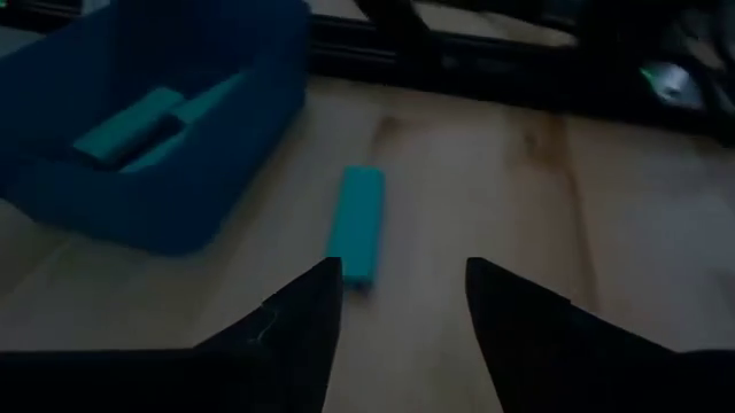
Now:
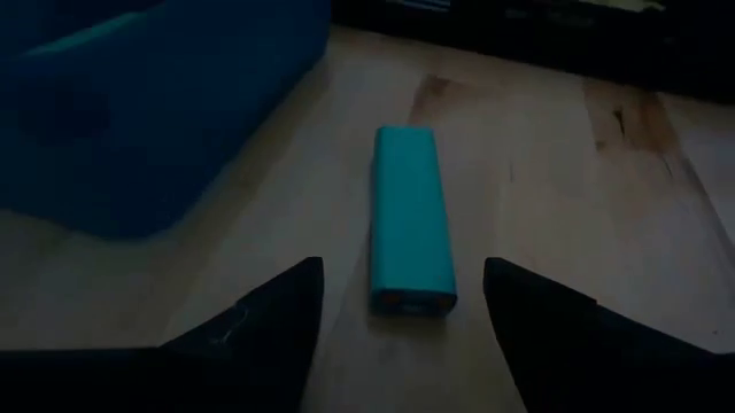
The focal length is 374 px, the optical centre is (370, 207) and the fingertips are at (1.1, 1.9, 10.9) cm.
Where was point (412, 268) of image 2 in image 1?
[353, 264]
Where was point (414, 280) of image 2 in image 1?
[352, 271]
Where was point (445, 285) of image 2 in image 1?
[370, 273]
